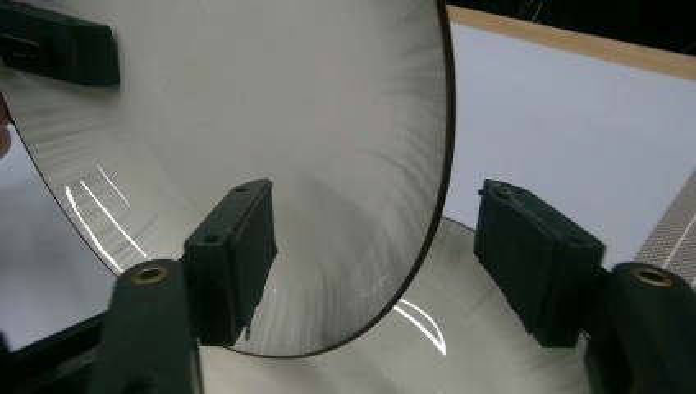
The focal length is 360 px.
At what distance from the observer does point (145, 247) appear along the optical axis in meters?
0.16

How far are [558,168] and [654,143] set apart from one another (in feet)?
0.24

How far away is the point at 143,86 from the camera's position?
148 mm

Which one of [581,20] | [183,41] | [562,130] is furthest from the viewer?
[581,20]

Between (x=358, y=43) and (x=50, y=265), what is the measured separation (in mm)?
239

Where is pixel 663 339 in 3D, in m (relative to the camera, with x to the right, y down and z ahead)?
(0.047, 0.021, 0.053)

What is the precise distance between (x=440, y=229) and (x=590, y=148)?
0.523ft

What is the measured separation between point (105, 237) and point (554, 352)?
0.635ft

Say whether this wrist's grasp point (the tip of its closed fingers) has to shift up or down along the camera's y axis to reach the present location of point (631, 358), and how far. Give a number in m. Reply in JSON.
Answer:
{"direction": "down", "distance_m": 0.019}

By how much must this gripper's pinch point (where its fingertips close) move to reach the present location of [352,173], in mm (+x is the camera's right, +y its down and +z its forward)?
(-7, -15, 11)

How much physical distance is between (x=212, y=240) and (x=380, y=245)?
62mm

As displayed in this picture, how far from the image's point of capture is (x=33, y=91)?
0.15 meters

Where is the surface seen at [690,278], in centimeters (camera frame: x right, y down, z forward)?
(17.2, 4.1, 17.8)

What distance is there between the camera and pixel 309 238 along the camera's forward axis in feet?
0.46

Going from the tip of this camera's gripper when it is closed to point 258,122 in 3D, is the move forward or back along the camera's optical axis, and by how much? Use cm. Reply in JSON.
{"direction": "forward", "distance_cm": 2.4}

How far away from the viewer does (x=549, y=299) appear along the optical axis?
0.07 meters

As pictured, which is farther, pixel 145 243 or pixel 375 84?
pixel 145 243

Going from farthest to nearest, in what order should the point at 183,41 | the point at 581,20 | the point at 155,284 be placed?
the point at 581,20 → the point at 183,41 → the point at 155,284

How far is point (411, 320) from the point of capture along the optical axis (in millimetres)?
167

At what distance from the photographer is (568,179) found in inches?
9.18

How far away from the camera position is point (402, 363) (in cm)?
15.9

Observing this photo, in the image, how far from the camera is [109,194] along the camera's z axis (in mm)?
162

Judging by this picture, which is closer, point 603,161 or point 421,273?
point 421,273

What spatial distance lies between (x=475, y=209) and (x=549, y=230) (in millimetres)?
153

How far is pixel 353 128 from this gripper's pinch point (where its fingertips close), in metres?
0.03

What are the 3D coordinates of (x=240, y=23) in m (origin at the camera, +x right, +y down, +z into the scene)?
(-0.037, -0.059, 0.121)

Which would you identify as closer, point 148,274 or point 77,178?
point 148,274
